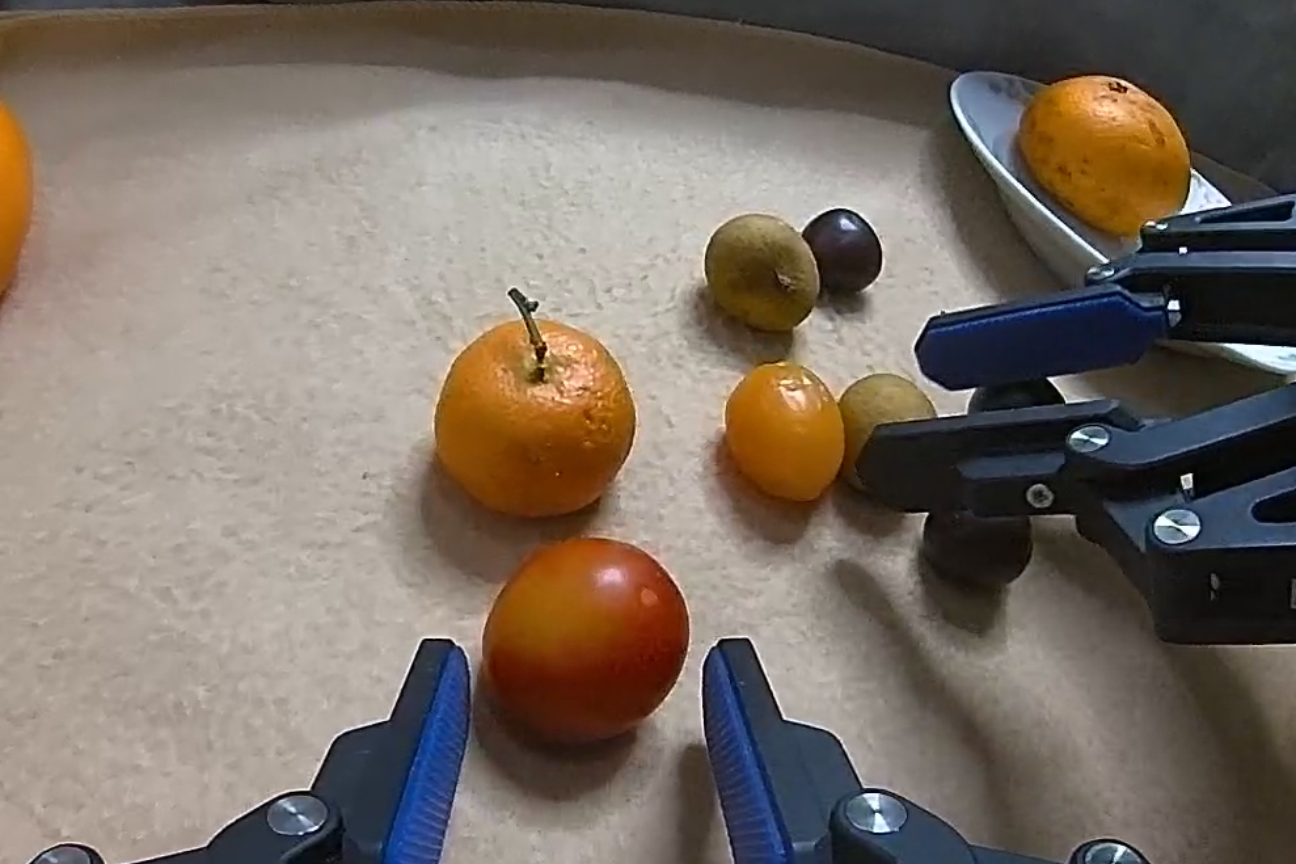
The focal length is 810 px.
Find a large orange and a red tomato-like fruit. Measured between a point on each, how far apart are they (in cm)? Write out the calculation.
Large orange: pixel (533, 438), depth ≈ 13.7 cm
Red tomato-like fruit: pixel (591, 627), depth ≈ 11.3 cm
Gap across the image ≈ 2.9 cm
Depth gap = 13.7 − 11.3 = 2.4 cm
Straight-line distance = √(gap across the image² + depth gap²) = √(2.9² + 2.4²) = 3.8 cm
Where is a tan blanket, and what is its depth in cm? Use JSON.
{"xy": [89, 574], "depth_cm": 12.6}
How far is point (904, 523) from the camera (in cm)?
16.6
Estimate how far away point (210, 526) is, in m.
0.14
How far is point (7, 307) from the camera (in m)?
0.16
